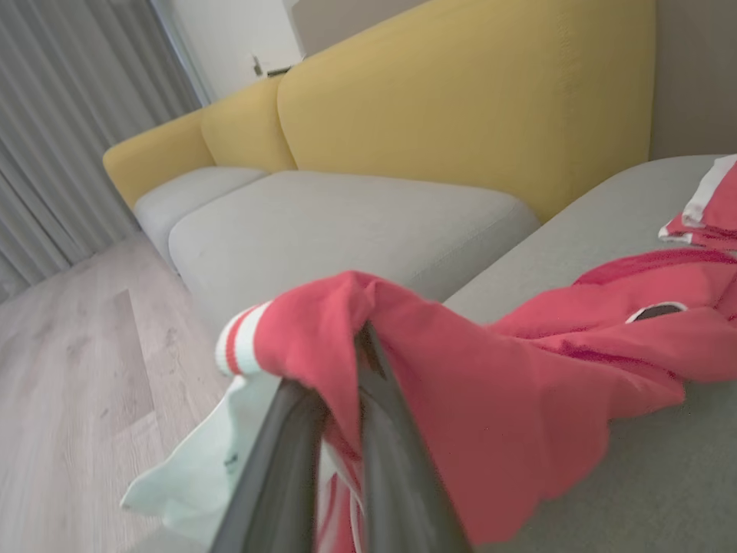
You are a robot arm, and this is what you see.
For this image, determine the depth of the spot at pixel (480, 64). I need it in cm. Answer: 70.9 cm or so.
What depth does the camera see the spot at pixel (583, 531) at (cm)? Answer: Approximately 20.2 cm.
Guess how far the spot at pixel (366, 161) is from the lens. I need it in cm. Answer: Approximately 112.5 cm.
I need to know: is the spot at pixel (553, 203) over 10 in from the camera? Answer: yes
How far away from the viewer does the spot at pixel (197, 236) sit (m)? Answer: Approximately 1.024 m.
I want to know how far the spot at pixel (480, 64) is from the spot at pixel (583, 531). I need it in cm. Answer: I'd say 73.3 cm.
